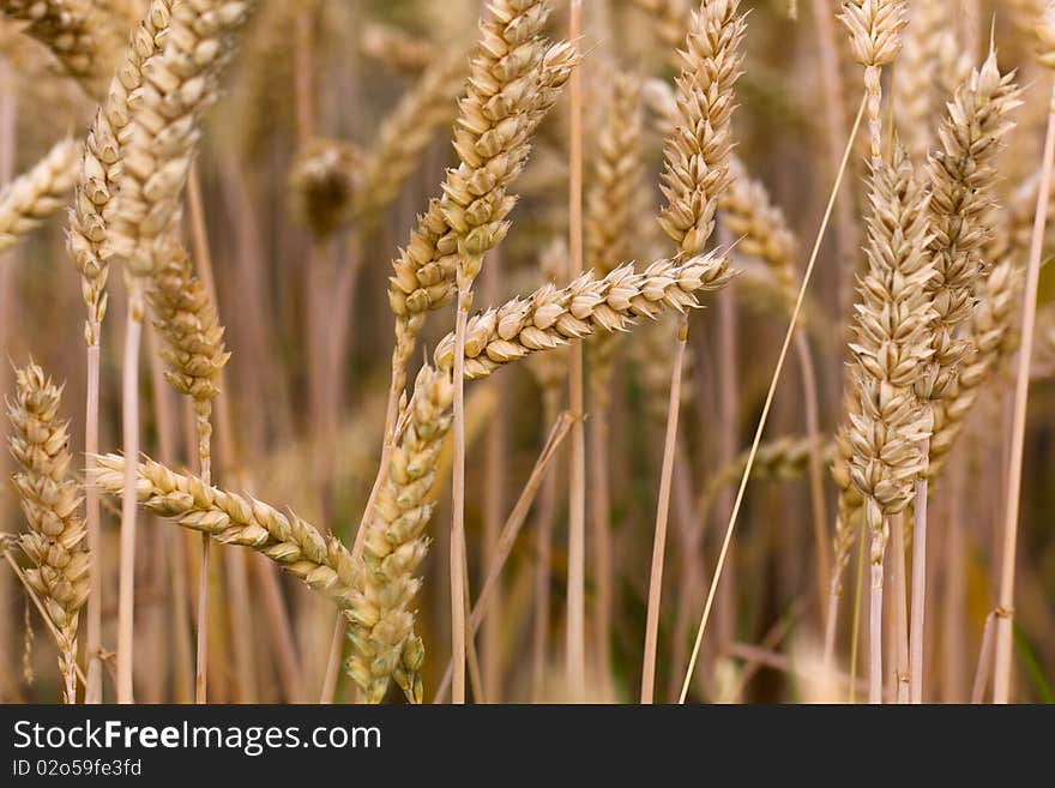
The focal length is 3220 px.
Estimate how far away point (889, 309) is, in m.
0.852
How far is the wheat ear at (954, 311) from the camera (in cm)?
85.6
